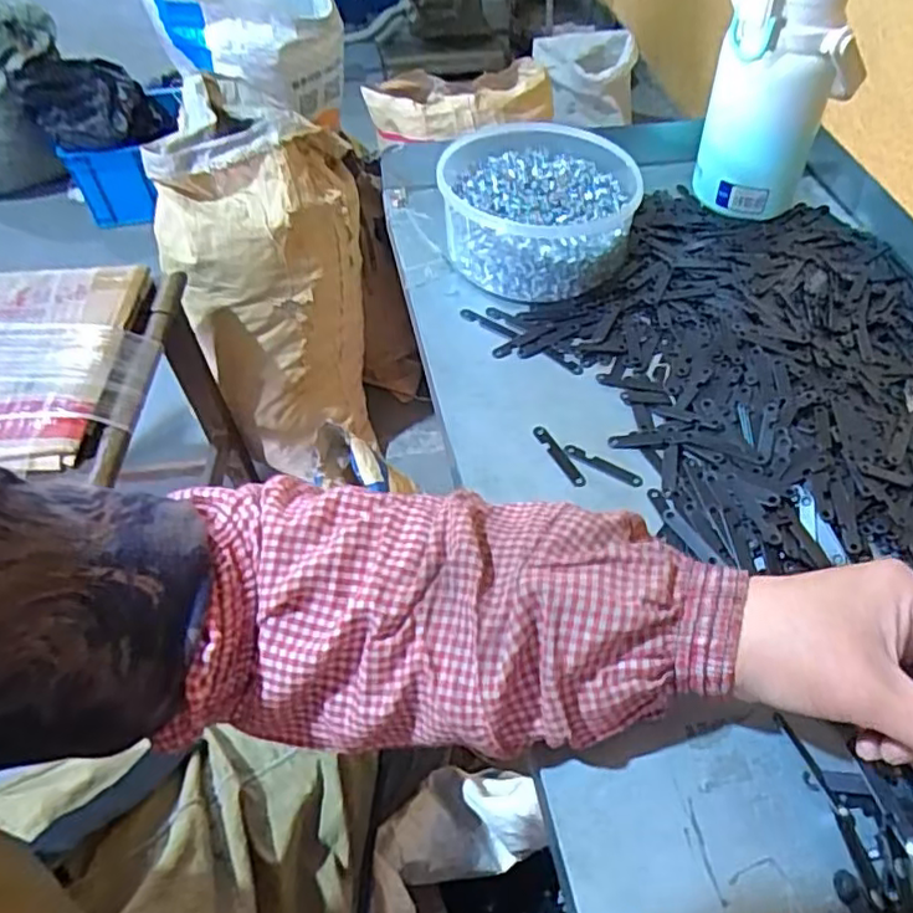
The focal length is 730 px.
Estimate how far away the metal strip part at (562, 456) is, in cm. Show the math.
Opposite edges: (535, 426), (583, 486)
True size: about 4.7 cm
Size in pixels = sqrt((583 - 535)^2 + (486 - 426)^2) = 77 px
Distance = focal length * true size / size in pixels = 730 * 4.7 / 77 = 44.6 cm
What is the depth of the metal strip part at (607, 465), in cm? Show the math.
Opposite edges: (564, 447), (642, 484)
True size: about 5.3 cm
Size in pixels = sqrt((642 - 564)^2 + (484 - 447)^2) = 86 px
Distance = focal length * true size / size in pixels = 730 * 5.3 / 86 = 45.0 cm
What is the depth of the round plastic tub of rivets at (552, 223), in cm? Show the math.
Opposite edges: (436, 183), (643, 183)
True size: about 16.0 cm
Size in pixels = 643 - 436 = 207 px
Distance = focal length * true size / size in pixels = 730 * 16.0 / 207 = 56.4 cm
